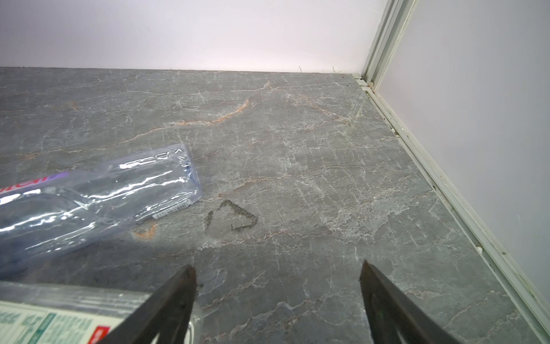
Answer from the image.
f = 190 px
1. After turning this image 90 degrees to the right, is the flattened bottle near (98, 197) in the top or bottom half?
Top.
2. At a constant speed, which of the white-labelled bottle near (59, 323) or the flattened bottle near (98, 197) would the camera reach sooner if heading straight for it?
The white-labelled bottle.
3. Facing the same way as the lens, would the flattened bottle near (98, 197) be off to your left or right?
Left.
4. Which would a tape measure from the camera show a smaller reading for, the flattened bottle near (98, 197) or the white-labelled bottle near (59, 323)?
The white-labelled bottle.
